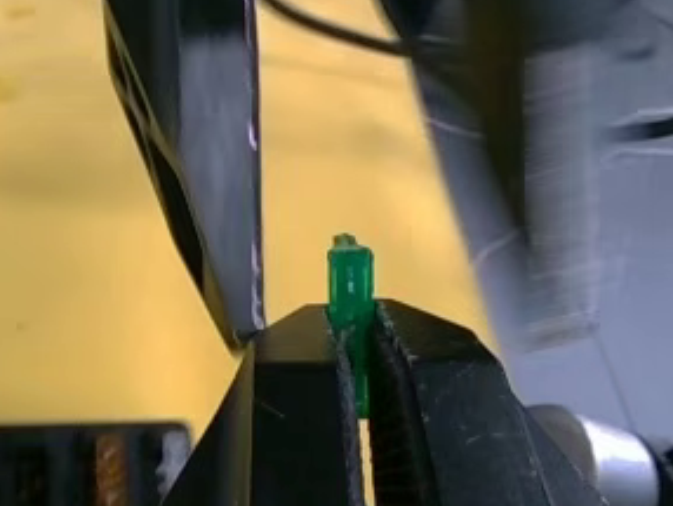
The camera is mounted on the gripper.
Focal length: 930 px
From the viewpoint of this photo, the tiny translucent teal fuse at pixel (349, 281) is 9.0 cm away.
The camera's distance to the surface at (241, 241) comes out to 10.4 cm.
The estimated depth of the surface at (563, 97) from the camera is 11.0 cm.
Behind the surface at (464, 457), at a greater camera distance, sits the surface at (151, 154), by 4.3 cm.
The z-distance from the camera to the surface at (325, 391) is 7.4 cm.
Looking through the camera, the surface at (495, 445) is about 7.0 cm away.
